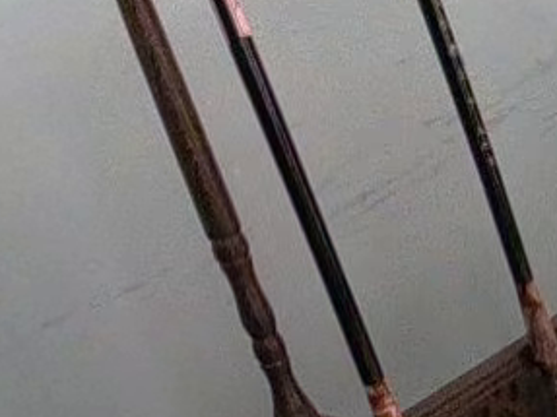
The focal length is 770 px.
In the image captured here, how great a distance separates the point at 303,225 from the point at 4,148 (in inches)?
7.09

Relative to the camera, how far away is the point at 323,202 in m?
0.448

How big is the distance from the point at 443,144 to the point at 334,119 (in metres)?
0.075

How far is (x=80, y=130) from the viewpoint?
392 mm

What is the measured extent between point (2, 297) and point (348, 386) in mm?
209

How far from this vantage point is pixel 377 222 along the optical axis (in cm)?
46.3

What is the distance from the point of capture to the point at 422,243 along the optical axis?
1.564ft

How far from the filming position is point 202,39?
41.4 cm

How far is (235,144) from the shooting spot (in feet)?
1.395

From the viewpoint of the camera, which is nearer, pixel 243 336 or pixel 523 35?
pixel 243 336

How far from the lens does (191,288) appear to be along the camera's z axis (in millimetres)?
420

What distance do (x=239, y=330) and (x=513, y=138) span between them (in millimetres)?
214

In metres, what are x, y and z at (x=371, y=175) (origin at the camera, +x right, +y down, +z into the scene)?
(0.054, -0.019, 0.460)

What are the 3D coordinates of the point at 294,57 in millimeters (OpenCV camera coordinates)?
(8, -84, 436)

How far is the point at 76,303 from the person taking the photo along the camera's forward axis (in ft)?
1.296

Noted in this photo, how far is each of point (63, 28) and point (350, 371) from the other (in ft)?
0.833

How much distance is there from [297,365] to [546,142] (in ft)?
0.713

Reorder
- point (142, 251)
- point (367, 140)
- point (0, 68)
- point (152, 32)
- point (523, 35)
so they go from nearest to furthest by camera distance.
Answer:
1. point (152, 32)
2. point (0, 68)
3. point (142, 251)
4. point (367, 140)
5. point (523, 35)

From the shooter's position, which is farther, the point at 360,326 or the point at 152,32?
the point at 360,326

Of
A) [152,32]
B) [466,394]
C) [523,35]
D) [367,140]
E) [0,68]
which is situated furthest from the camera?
[523,35]

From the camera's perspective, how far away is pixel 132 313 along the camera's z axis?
40.7cm

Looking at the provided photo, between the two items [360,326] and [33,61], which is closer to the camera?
[360,326]

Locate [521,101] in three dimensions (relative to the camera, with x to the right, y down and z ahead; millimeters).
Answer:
(151, -66, 499)
